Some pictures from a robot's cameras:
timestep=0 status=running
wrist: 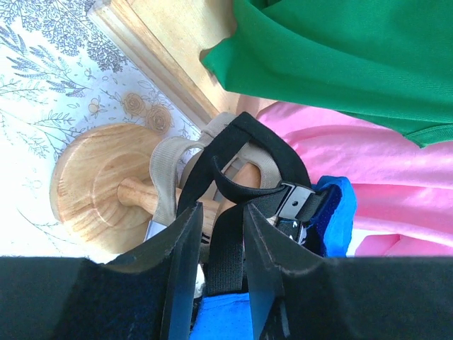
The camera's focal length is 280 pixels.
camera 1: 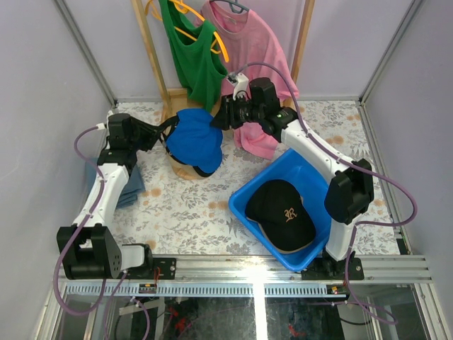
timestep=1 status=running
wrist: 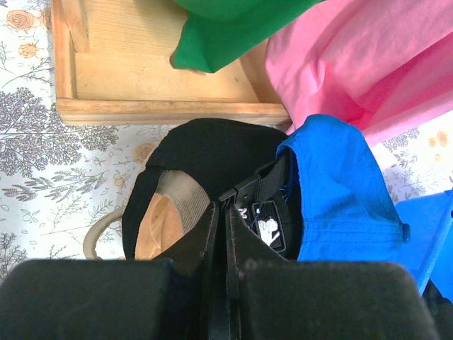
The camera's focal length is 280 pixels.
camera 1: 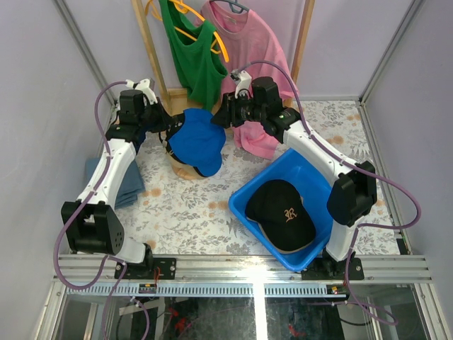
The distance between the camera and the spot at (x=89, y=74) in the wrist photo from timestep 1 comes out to 0.350 m.
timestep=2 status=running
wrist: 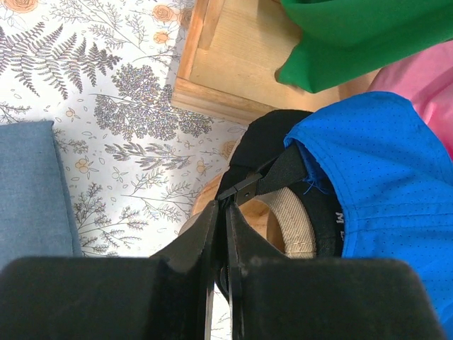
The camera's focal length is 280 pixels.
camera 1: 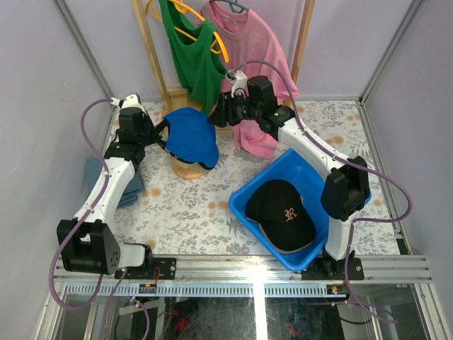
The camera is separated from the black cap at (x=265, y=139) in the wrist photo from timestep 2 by 0.159 m.
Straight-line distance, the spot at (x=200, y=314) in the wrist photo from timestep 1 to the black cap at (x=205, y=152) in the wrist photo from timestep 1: 0.124 m.
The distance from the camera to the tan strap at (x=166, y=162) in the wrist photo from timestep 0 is 0.150 m.
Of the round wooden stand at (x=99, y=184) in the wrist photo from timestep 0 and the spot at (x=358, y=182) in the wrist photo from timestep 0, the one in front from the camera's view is the round wooden stand at (x=99, y=184) in the wrist photo from timestep 0.
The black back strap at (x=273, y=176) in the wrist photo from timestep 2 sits 0.143 m from the camera.
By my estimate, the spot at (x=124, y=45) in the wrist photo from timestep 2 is 0.366 m from the camera.
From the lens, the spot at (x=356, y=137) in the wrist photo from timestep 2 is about 0.147 m away.
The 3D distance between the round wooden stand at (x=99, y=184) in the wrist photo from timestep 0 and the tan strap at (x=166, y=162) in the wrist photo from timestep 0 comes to 0.175 m.
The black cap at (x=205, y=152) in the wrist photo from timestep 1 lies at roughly 0.176 m from the camera.
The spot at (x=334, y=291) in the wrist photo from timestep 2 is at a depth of 0.032 m.
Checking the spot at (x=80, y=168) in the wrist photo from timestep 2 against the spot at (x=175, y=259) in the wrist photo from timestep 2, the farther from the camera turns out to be the spot at (x=80, y=168) in the wrist photo from timestep 2.
